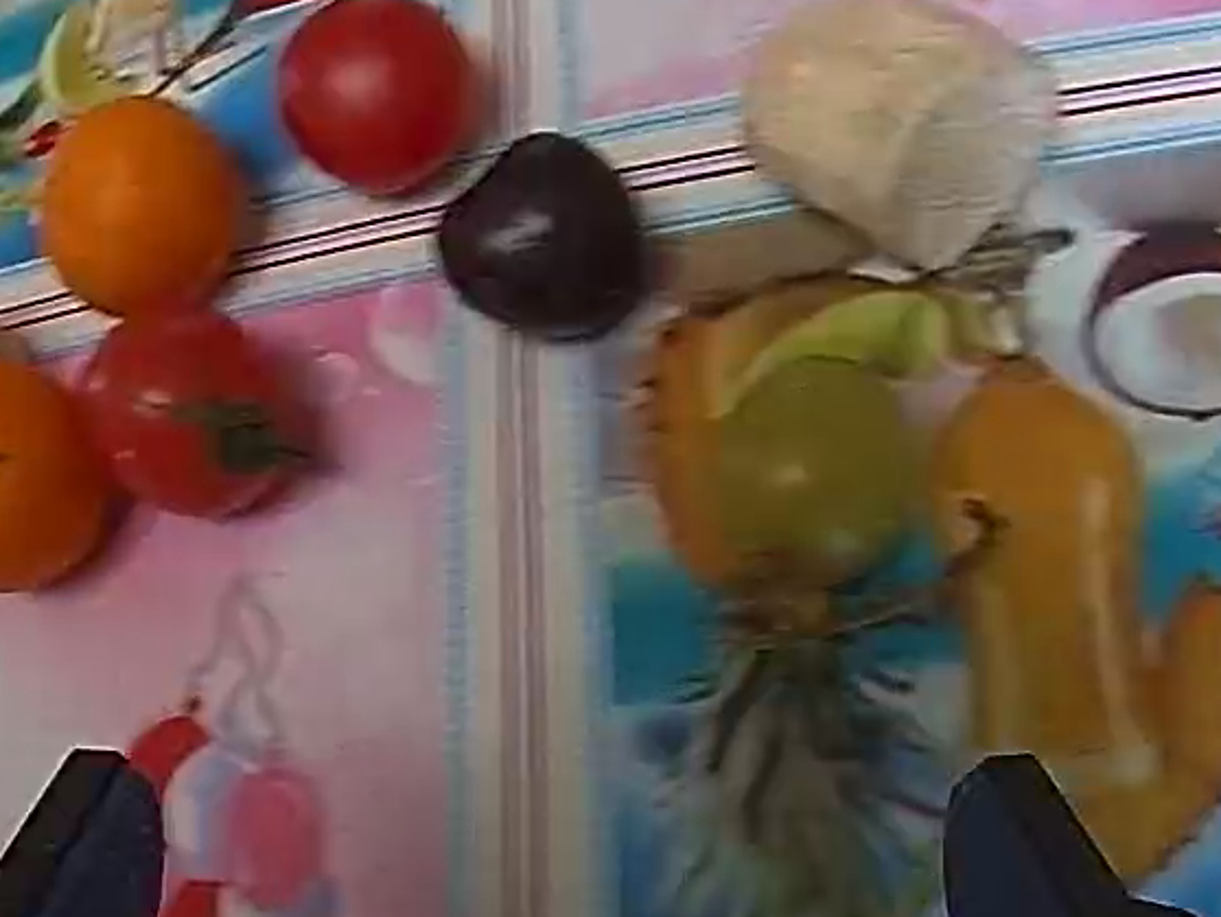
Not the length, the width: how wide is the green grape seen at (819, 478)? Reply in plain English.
About 2.5 cm.
